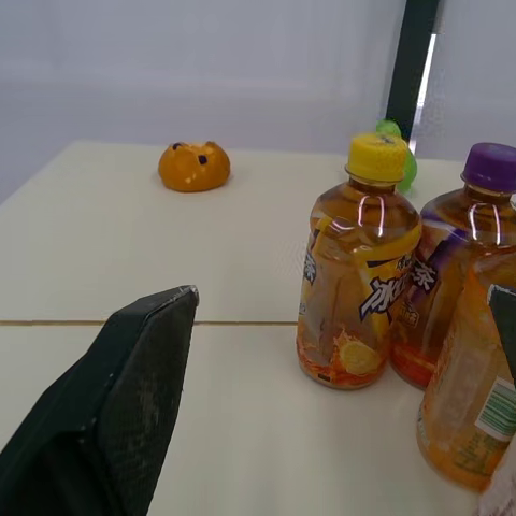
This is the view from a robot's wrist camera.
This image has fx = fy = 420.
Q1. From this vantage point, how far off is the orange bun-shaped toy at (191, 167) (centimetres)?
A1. 48.2 cm

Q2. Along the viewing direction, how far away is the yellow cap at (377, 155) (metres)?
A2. 0.201 m

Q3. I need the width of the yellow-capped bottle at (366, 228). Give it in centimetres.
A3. 5.6 cm

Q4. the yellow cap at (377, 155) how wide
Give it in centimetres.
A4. 2.7 cm

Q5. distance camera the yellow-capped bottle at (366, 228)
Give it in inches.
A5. 8.3 in

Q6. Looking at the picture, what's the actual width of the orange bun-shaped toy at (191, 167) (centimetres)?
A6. 8.1 cm

